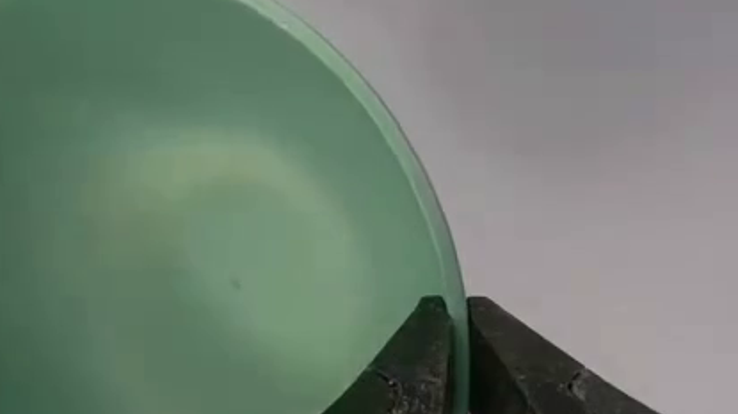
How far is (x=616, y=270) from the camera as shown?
0.27 metres

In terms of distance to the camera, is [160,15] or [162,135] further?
[162,135]

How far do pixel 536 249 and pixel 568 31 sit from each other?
0.359ft

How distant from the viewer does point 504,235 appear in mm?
304

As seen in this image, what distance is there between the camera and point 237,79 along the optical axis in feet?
0.40

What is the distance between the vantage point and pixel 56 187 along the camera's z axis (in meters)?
0.14

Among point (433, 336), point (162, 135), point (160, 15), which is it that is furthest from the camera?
point (162, 135)

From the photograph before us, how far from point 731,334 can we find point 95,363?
25.8cm

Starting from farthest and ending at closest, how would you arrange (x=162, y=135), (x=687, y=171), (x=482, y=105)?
(x=482, y=105)
(x=687, y=171)
(x=162, y=135)

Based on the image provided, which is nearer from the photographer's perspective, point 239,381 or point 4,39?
point 4,39

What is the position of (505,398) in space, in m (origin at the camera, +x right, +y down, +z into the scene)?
(0.018, 0.025, 0.074)

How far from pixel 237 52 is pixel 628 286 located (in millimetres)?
229

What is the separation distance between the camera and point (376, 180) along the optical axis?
121 millimetres

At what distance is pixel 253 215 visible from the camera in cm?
13.7

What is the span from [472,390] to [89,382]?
0.11 metres

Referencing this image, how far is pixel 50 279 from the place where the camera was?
14.6 cm

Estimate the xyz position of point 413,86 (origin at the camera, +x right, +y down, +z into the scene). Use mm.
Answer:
(24, -64, 307)

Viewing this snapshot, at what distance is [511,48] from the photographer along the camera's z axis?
271 millimetres

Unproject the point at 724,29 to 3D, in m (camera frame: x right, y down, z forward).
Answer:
(0.140, -0.070, 0.219)

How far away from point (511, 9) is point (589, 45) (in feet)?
0.13

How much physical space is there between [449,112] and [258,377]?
0.19 m

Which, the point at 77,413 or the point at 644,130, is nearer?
the point at 77,413

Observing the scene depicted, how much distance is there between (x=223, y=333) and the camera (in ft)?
0.48
